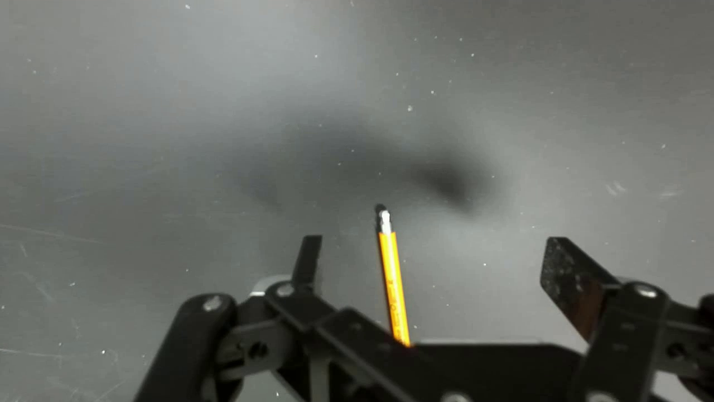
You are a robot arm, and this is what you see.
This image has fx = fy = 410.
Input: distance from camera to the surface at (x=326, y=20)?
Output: approx. 18.0 centimetres
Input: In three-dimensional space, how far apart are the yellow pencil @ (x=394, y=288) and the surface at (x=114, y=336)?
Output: approx. 14.9 centimetres
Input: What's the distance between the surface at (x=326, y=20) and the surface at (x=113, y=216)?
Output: approx. 13.7 centimetres
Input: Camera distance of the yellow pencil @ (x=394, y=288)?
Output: approx. 21.0 centimetres
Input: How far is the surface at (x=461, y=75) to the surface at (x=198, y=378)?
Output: approx. 16.3 centimetres
